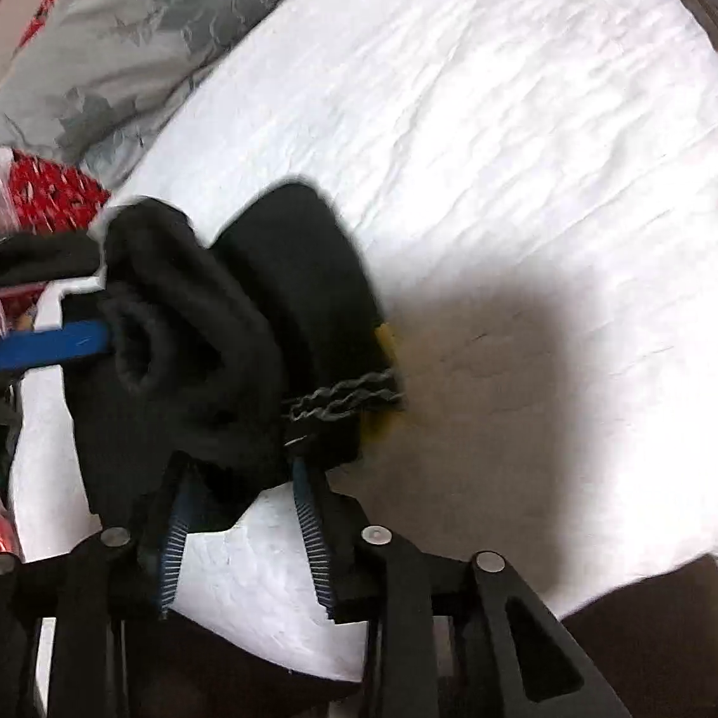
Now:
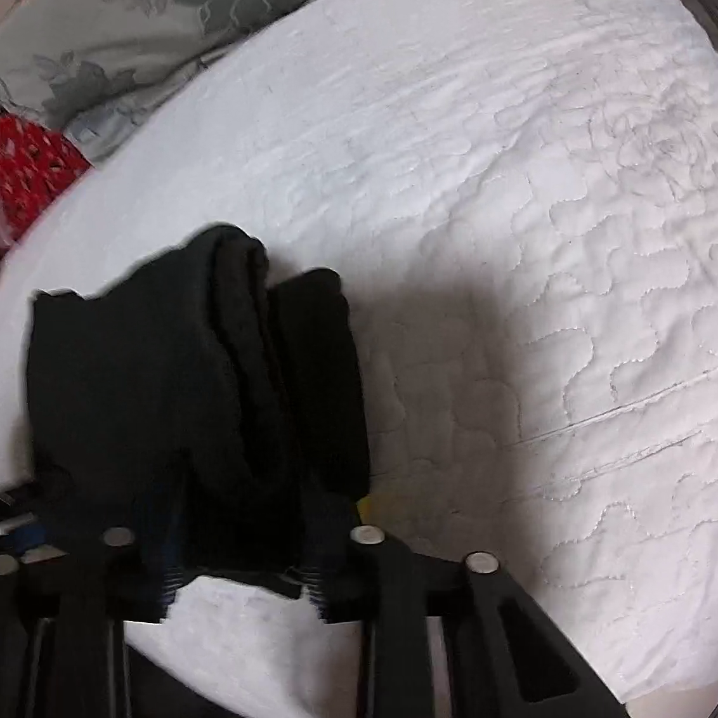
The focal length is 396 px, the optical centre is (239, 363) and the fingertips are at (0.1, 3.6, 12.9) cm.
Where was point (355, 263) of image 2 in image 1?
[345, 177]
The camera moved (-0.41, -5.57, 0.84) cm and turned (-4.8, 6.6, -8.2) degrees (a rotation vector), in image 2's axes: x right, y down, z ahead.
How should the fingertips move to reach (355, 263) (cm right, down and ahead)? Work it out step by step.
Same point in image 1: (345, 177)
Lens distortion: too large to triangulate
Estimated depth ≈ 16.3 cm
Right of the camera ≈ 5.1 cm
Down from the camera ≈ -4.3 cm
From the fingertips = (right, down, depth) - fingertips = (5.1, -4.3, 16.3) - (0.1, 3.6, 12.9) = (5.0, -7.9, 3.4) cm
Between the fingers? no
